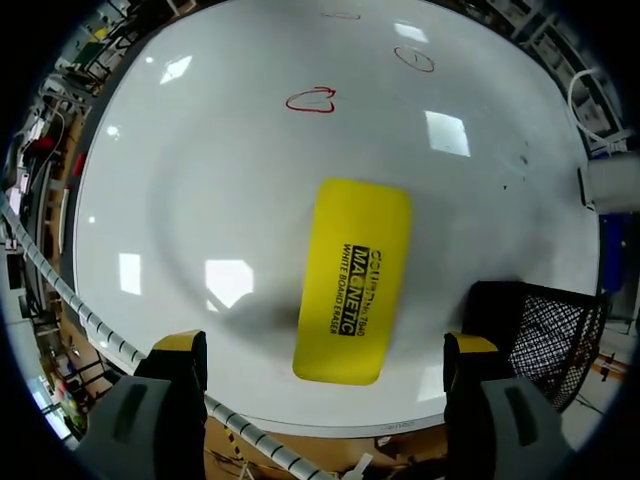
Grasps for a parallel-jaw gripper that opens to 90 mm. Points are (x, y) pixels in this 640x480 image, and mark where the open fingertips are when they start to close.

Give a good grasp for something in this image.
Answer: [[288, 277], [406, 292]]

